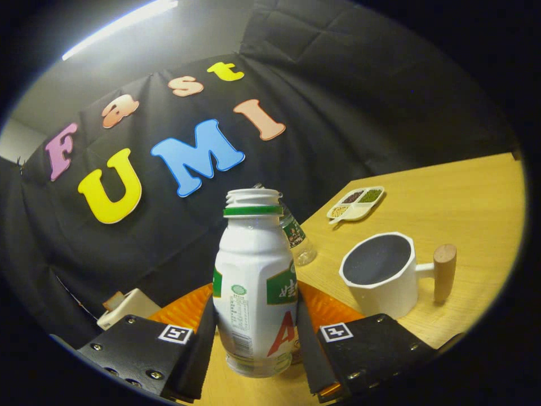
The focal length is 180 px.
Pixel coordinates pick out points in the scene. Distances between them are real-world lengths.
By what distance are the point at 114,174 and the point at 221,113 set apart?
63.7 cm

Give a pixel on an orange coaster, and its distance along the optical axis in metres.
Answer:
[327, 307], 0.093 metres

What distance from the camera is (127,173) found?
605 mm

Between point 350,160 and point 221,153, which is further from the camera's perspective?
point 350,160

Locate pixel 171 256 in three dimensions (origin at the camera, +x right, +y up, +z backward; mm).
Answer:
(-387, -237, -620)

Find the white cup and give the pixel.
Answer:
(382,273)

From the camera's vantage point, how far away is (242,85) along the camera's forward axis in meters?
0.941

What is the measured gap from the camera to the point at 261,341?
0.279 feet

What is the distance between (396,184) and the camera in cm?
51.2

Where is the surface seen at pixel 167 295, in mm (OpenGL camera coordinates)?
(-415, -427, -574)

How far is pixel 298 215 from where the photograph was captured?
2.910 feet

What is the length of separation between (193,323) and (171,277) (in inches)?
27.01

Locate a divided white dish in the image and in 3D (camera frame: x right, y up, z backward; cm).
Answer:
(356, 203), at (26.3, -0.1, -52.4)

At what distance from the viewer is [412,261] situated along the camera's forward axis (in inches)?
4.47

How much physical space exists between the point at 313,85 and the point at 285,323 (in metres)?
1.281

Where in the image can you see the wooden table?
(456, 192)

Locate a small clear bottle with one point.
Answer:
[300,239]

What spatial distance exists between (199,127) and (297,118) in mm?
556

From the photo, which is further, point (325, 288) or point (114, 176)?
point (114, 176)

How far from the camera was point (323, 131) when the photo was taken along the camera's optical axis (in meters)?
0.977

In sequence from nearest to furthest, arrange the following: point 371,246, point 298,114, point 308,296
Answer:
point 308,296
point 371,246
point 298,114

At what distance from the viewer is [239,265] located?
9.5 cm
